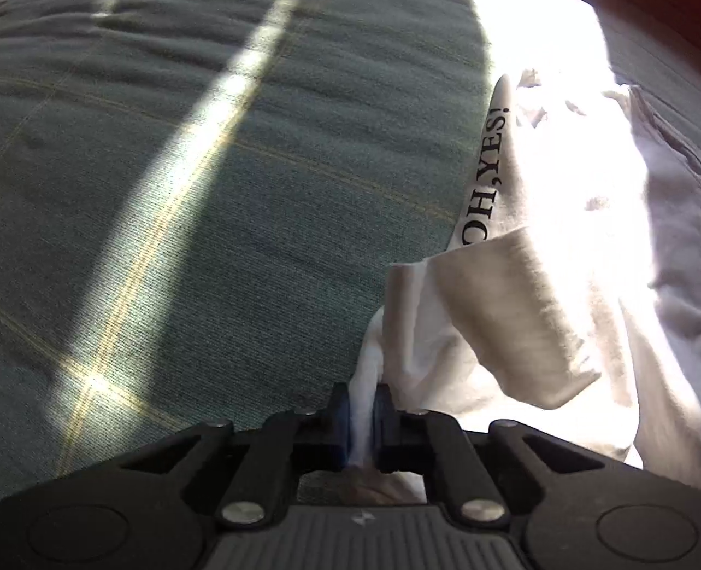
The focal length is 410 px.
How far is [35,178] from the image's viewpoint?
0.187 meters

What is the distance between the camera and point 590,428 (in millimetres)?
134

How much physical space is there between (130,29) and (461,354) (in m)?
0.331

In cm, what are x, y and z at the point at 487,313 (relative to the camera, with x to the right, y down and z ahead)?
(5.4, 1.1, 15.5)

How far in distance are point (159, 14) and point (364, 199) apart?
0.807 feet

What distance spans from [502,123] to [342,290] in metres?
0.141

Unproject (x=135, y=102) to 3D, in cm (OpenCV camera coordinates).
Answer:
(-13.7, -11.7, 21.4)

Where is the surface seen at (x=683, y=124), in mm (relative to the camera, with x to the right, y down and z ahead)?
(343, -170, 290)

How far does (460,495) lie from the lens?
60 millimetres

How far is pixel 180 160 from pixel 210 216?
0.043 meters

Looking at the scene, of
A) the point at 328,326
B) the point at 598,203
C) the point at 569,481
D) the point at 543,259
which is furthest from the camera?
the point at 598,203

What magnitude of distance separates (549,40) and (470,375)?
335 mm

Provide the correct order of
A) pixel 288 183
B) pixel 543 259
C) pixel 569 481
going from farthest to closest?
1. pixel 288 183
2. pixel 543 259
3. pixel 569 481

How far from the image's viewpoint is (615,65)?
304 mm

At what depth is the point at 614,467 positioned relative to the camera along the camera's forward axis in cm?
6.0

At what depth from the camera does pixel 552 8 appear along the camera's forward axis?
326 mm

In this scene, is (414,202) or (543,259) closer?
(543,259)

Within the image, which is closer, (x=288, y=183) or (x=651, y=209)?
(x=288, y=183)

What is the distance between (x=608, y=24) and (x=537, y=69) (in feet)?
0.708

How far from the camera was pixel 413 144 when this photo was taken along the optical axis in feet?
0.735

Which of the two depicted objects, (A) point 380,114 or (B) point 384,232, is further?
(A) point 380,114

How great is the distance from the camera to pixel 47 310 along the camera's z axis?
0.165 metres

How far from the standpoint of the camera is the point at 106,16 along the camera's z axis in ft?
0.812
